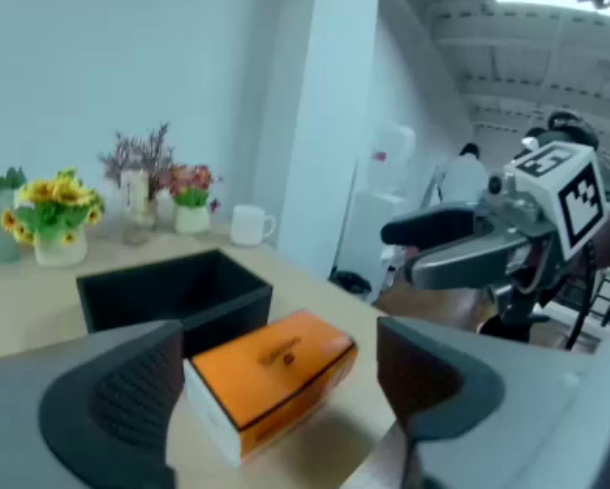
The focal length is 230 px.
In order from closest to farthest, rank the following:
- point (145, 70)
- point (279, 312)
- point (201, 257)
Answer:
1. point (201, 257)
2. point (279, 312)
3. point (145, 70)

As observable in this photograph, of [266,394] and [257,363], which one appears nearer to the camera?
[266,394]

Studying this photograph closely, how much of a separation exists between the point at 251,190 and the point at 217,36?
73.7cm

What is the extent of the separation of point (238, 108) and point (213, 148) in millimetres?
223

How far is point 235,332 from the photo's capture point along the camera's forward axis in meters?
0.271

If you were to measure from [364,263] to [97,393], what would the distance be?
1.572m

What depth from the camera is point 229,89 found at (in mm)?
851

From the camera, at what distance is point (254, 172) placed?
43.71 inches

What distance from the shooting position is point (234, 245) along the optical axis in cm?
59.4

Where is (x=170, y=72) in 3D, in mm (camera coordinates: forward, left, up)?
(661, 507, 647)

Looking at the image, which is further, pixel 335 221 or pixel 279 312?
pixel 335 221

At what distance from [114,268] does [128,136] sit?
0.597 meters

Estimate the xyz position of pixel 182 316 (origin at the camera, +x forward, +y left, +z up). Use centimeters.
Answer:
(33.1, 18.4, -11.6)

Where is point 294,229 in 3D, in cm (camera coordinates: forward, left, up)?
(112.3, 4.8, 7.0)

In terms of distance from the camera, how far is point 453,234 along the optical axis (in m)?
0.225

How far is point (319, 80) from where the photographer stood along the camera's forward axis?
88.9 cm

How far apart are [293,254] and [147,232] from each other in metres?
0.742

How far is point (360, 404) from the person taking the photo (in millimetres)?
266

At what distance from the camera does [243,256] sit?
55.3cm

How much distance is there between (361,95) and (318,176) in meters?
0.537

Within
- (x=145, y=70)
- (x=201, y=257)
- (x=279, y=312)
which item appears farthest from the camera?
(x=145, y=70)

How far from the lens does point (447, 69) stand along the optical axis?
2.585m

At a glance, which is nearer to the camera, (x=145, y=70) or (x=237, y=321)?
(x=237, y=321)
